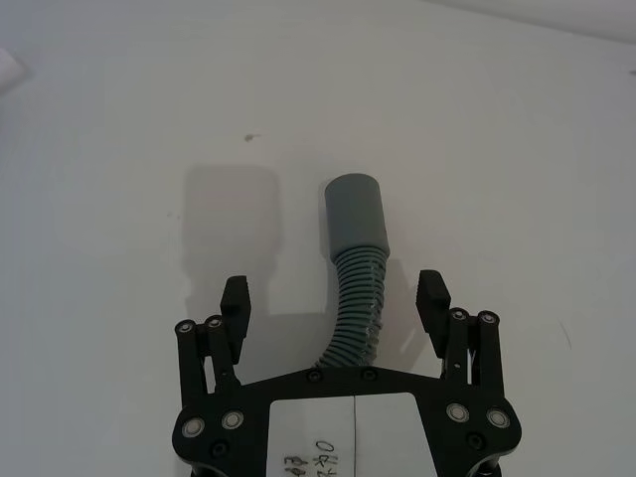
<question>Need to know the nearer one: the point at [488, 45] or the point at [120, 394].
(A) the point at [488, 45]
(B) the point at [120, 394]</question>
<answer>B</answer>
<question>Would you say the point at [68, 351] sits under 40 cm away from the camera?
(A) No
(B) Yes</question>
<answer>B</answer>
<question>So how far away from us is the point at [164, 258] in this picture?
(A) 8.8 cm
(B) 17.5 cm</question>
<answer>B</answer>
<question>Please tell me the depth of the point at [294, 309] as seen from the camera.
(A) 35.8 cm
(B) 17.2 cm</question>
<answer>B</answer>
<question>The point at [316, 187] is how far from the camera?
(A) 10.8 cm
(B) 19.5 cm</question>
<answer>B</answer>
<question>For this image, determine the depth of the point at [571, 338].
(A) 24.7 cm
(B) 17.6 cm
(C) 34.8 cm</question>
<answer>B</answer>
